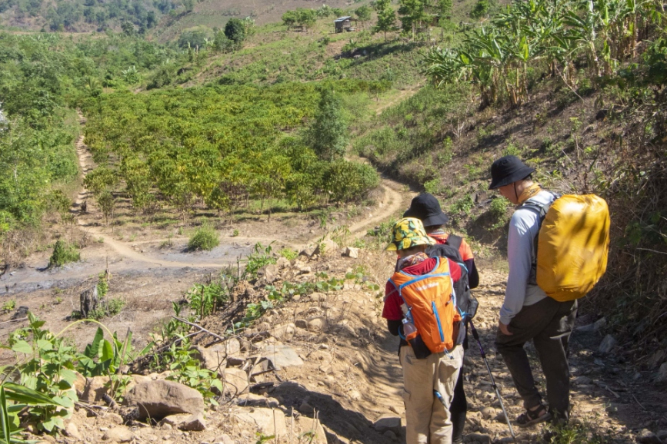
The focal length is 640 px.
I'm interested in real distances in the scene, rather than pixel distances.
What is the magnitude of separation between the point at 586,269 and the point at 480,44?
13709 millimetres

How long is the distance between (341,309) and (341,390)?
139cm

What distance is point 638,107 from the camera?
16.8 feet

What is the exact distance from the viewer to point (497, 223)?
32.9 ft

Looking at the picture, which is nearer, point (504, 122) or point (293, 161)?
point (504, 122)

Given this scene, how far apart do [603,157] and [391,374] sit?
4.12 meters

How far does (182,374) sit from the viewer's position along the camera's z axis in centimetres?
390

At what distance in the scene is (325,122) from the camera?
19.2 m

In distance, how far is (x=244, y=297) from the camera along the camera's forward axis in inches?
270

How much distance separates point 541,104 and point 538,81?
1.35m

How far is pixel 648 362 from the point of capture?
4467 millimetres

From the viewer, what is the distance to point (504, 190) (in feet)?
11.5

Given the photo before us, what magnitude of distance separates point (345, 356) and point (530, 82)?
1238 cm

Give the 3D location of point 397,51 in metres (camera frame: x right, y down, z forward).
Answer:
(3.92, -10.61, 39.09)

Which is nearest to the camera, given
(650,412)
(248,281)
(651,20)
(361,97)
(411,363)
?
(411,363)

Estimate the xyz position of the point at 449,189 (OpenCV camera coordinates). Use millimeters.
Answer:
(2366, -686, 13203)

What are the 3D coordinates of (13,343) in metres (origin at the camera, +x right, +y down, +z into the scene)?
(-1.39, 0.53, 2.73)

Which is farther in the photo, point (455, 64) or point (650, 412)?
point (455, 64)

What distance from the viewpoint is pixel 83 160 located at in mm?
23849

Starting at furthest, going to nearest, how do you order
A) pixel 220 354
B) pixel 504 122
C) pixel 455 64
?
pixel 455 64, pixel 504 122, pixel 220 354

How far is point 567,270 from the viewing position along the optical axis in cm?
322

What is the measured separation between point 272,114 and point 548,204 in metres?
25.3

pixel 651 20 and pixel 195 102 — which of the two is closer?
pixel 651 20
